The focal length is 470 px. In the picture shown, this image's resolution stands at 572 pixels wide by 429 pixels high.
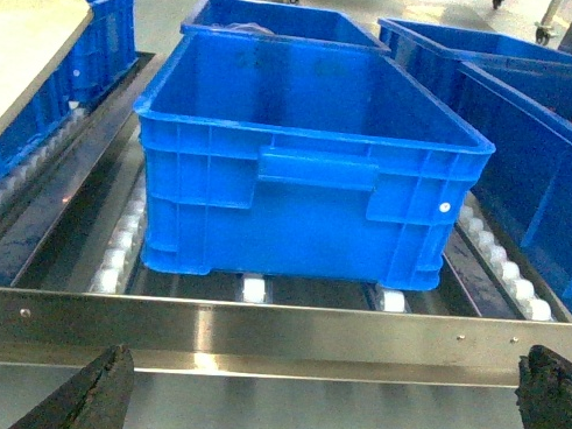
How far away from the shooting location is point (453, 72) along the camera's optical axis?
0.872 metres

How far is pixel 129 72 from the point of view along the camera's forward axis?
3.613 feet

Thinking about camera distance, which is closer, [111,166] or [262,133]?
[262,133]

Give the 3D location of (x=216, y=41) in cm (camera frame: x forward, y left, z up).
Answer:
(76.4, 11.3, 27.6)

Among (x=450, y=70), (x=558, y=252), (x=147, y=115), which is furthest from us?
(x=450, y=70)

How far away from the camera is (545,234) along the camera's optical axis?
0.578 meters

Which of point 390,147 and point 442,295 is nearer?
point 390,147

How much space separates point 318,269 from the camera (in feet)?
1.598

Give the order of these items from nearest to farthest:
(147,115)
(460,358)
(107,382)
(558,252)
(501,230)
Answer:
(107,382), (147,115), (460,358), (558,252), (501,230)

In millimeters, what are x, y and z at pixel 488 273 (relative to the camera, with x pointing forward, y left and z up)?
(593, -256, -75)

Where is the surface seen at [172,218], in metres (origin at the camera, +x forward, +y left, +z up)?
(0.442, 0.108, -0.004)

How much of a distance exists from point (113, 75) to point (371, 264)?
772 mm

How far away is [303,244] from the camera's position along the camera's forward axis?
0.466 meters

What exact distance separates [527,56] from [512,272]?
713mm

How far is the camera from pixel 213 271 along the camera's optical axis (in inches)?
18.98

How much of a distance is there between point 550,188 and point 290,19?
0.778 metres

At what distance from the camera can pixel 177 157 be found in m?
0.404

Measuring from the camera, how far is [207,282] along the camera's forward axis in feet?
1.632

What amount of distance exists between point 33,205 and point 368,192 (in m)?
0.376

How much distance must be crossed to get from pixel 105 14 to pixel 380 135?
0.585 metres

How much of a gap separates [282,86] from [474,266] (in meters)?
0.449

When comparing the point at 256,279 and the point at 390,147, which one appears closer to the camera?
the point at 390,147

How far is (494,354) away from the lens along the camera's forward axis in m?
0.477
